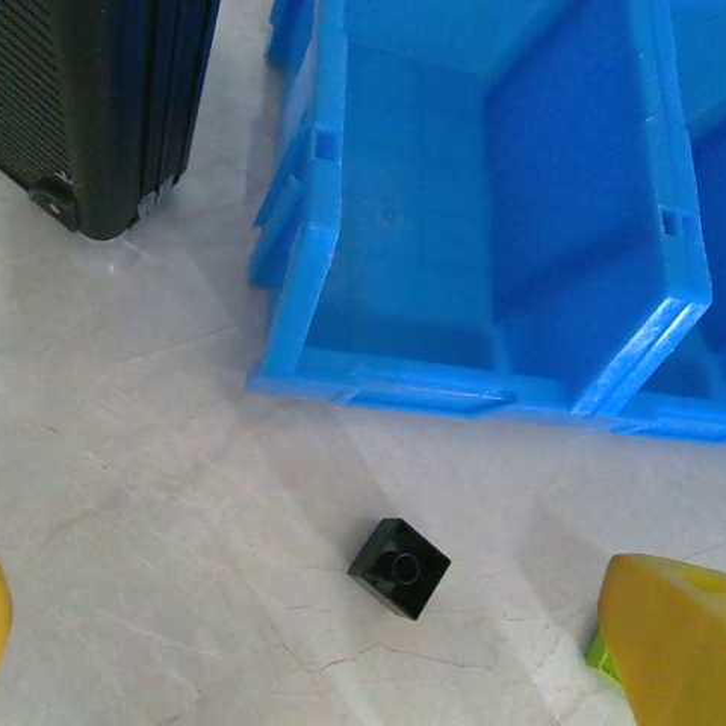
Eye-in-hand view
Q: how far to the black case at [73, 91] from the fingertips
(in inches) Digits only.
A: 6.0
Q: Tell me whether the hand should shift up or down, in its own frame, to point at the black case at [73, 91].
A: up
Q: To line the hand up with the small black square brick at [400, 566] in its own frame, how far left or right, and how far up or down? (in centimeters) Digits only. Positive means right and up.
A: [+4.4, -12.1]
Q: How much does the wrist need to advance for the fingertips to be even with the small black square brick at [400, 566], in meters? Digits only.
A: 0.127
